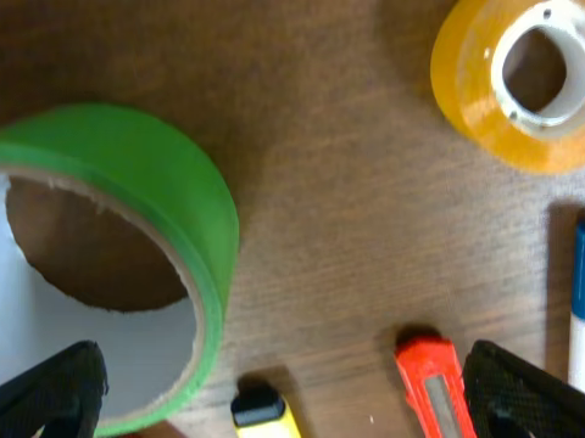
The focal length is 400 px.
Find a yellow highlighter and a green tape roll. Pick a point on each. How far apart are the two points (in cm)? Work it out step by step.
Yellow highlighter: pixel (262, 417), depth ≈ 16.9 cm
Green tape roll: pixel (98, 147), depth ≈ 9.0 cm
Difference in the image plane ≈ 10.6 cm
Depth difference = 16.9 − 9.0 = 7.9 cm
Straight-line distance = √(difference in the image plane² + depth difference²) = √(10.6² + 7.9²) = 13.2 cm
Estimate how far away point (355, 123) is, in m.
0.128
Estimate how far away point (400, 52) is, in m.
0.119
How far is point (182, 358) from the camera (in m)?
0.114
